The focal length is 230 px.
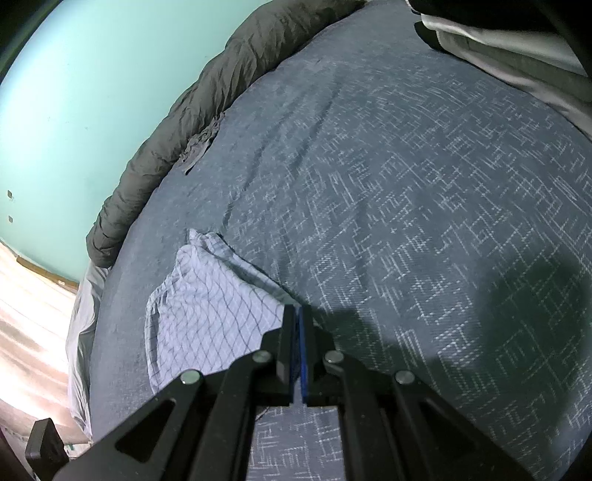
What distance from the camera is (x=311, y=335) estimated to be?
0.092 meters

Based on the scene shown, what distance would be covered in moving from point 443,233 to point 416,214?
2.4 cm

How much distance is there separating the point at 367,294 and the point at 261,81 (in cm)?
73.7

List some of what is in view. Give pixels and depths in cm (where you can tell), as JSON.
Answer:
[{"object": "rumpled dark grey quilt", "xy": [177, 125], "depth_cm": 67.7}, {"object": "turquoise wall", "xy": [74, 104]}, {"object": "garment", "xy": [206, 311], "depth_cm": 20.2}, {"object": "bedspread", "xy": [406, 184], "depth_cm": 14.0}]

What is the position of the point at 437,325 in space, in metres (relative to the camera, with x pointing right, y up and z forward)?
(0.069, -0.036, 0.093)

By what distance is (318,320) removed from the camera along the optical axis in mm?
145

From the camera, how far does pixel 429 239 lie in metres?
0.115

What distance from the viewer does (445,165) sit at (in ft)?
0.398

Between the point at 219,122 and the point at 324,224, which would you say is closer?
the point at 324,224

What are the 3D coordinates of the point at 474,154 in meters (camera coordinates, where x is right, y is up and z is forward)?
(0.118, 0.065, 0.106)

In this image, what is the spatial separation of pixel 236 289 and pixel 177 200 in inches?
17.56

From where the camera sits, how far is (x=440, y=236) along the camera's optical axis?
0.111 m

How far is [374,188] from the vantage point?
15.9 centimetres

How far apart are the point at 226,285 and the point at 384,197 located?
151mm

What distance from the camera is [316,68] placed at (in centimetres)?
35.6

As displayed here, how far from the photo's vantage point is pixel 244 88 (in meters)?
0.608

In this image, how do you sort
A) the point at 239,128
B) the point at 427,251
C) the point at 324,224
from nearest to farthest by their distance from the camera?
1. the point at 427,251
2. the point at 324,224
3. the point at 239,128

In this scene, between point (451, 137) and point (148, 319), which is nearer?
point (451, 137)
